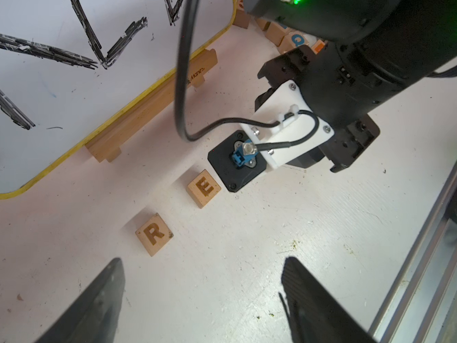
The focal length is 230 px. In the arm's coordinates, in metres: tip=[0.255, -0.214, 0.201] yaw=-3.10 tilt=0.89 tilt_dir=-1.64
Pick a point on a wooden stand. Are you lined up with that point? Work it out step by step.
Wooden stand: at (103, 146)
Going straight down, the gripper lands at: (183, 257)
Offset right in the image ~ -0.092 m
Offset up in the image ~ 0.104 m
Image right, in the arm's axes = (cos(yaw), sin(yaw)) = (cos(-3.10), sin(-3.10)) = (-0.999, -0.042)
Image up, in the arm's axes = (-sin(yaw), cos(yaw)) = (0.042, -0.999)
Move = offset right * image right + offset up * image up = -0.092 * (-0.999, -0.042) + 0.104 * (0.042, -0.999) = (0.096, -0.100) m
Target = tip + move = (0.255, -0.214) + (0.096, -0.100) = (0.351, -0.314) m
Length of the move = sqrt(0.096**2 + (-0.100)**2) = 0.139 m
Lined up (within 0.02 m)? 0.139 >= 0.02, so no
